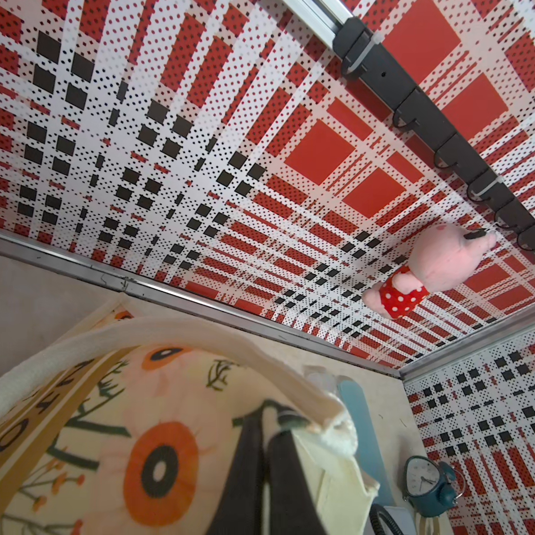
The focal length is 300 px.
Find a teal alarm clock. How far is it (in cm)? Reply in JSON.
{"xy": [430, 478], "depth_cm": 60.8}
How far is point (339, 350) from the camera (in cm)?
79.4
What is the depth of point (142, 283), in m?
0.553
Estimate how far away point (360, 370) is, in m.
0.775
